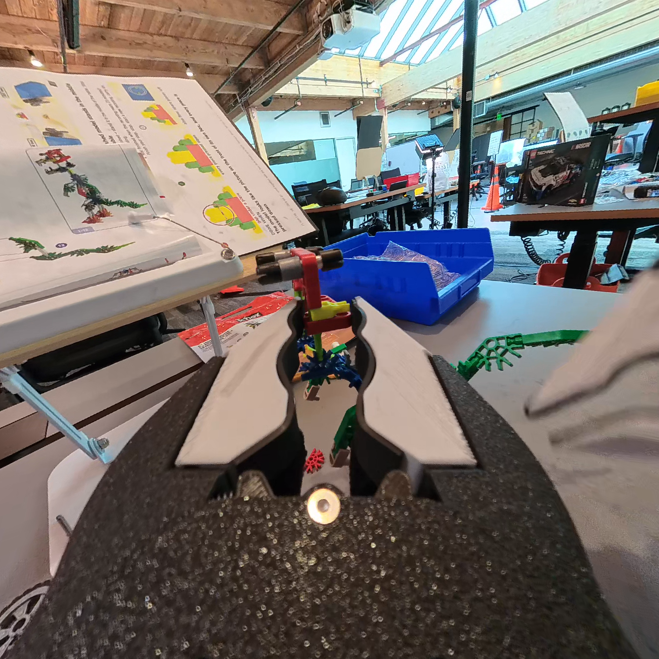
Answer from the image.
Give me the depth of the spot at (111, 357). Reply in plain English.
The camera is separated from the spot at (111, 357) by 124.3 cm.
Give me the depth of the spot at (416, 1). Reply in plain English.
The camera is separated from the spot at (416, 1) by 490.1 cm.
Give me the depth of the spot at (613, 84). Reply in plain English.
The camera is separated from the spot at (613, 84) by 448.2 cm.
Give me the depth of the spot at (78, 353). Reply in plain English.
The camera is separated from the spot at (78, 353) by 112.2 cm.
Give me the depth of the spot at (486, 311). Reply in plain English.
The camera is separated from the spot at (486, 311) by 43.5 cm.
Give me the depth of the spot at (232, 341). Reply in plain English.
The camera is separated from the spot at (232, 341) by 48.6 cm.
